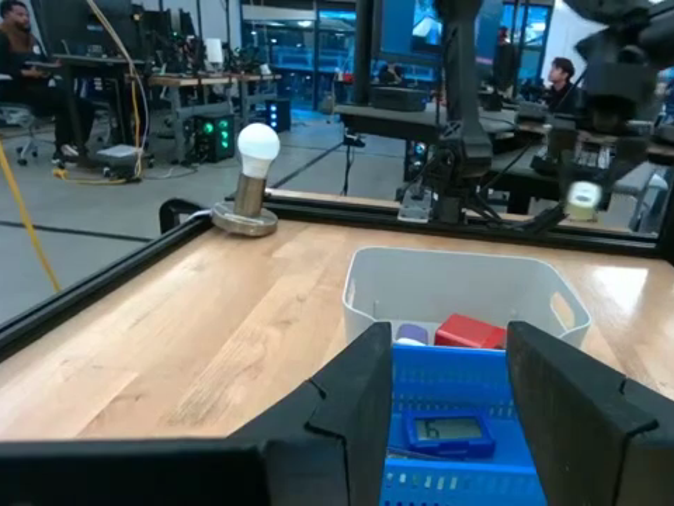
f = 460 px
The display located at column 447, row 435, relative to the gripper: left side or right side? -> right
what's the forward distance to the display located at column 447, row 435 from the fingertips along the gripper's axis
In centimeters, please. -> 15.6 cm
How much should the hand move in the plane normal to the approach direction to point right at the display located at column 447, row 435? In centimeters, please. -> right: 1.8 cm, then down: 16.6 cm
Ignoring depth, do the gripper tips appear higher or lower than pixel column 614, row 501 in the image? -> higher
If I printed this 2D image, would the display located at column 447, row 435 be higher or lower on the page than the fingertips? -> lower
